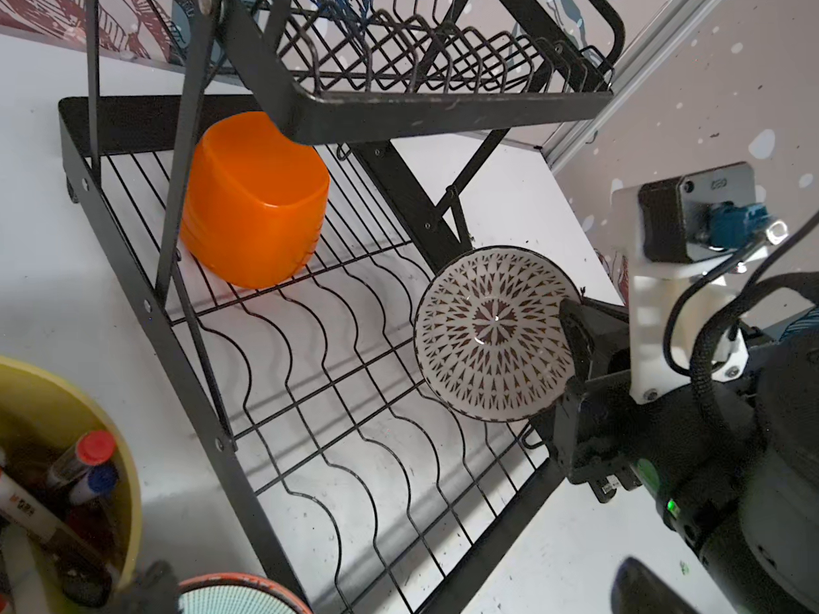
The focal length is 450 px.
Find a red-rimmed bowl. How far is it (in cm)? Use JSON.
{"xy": [255, 583], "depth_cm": 21.6}
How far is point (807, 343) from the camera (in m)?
0.127
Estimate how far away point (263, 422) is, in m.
0.325
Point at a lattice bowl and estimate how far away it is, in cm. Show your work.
Location: (492, 333)
Opposite edges: (491, 246), (497, 421)
Size in pixels = sqrt((497 - 491)^2 + (421 - 246)^2) = 175 px
Physical size ≈ 11.6 cm
Depth = focal length * physical size / size in pixels = 450 * 11.6 / 175 = 29.8 cm
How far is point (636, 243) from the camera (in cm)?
18.5
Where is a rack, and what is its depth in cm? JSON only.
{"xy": [447, 118], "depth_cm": 18.5}
